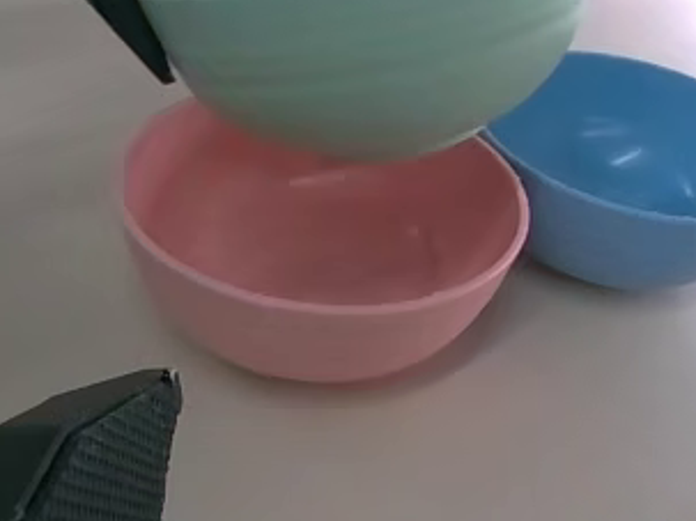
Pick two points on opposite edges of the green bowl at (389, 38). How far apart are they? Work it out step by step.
True span ≈ 11.5 cm
Edges: (180, 75), (580, 5)
Span in the image = sqrt((580 - 180)^2 + (75 - 5)^2) = 406 px
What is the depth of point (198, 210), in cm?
31.6
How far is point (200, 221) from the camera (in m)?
0.313
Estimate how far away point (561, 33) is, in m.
0.252
